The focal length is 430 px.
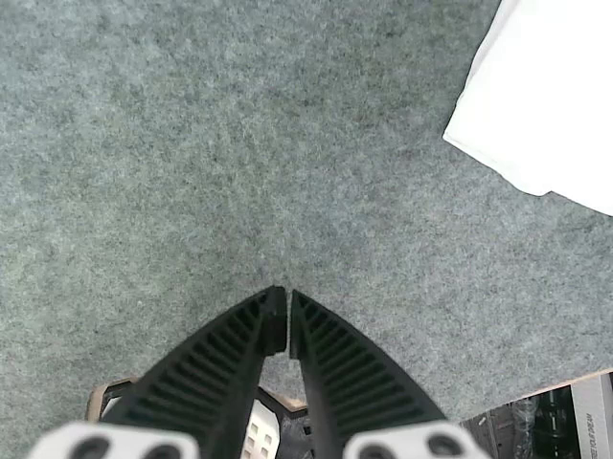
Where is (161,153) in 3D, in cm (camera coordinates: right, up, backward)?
(-7.9, 3.9, -22.3)

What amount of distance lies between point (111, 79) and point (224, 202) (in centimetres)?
8.1

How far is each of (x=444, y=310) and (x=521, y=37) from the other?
0.15m

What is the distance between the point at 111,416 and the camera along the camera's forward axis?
0.08m

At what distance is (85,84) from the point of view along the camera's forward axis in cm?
21.4

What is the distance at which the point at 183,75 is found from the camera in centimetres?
21.6

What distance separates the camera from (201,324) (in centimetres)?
23.7

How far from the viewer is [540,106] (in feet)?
0.74

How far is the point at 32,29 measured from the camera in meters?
0.21

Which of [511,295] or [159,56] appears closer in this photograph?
[159,56]

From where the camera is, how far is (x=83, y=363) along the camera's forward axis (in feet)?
0.80

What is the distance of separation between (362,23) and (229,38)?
0.07m

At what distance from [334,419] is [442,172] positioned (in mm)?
181

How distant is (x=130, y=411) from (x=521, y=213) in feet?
0.76

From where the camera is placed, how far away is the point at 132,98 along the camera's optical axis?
0.711 ft

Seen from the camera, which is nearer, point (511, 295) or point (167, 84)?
point (167, 84)

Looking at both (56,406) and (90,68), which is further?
(56,406)

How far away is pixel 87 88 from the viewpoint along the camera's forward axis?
21.4cm

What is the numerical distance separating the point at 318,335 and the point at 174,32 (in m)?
0.17

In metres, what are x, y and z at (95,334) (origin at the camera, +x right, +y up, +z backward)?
(-0.122, -0.058, -0.241)

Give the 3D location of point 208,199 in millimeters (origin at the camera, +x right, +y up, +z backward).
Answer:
(-57, 16, -229)
